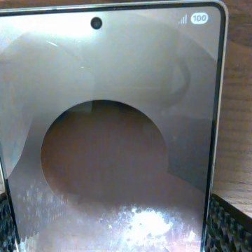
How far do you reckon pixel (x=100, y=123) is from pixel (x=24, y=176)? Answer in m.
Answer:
approx 0.037m
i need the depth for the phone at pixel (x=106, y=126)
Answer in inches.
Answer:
That's 3.3in.
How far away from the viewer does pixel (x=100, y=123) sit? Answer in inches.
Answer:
It's 3.3in away.
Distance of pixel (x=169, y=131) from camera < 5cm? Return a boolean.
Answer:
false
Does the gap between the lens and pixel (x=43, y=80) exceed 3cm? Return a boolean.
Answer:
true
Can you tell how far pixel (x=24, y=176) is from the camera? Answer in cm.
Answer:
It's roughly 8.7cm from the lens.
